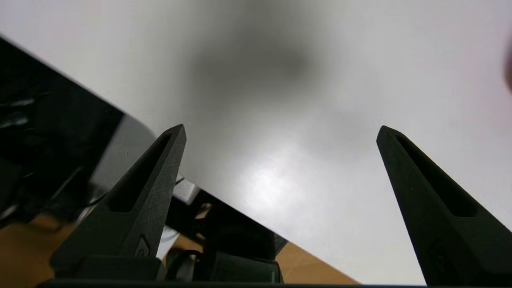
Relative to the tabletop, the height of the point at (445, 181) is 16.7cm.
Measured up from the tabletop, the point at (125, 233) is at 18.5cm.
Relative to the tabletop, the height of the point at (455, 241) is 18.6cm.
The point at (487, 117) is 0.0cm above the tabletop.
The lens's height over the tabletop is 24.6cm.
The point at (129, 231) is 18.4cm above the tabletop.
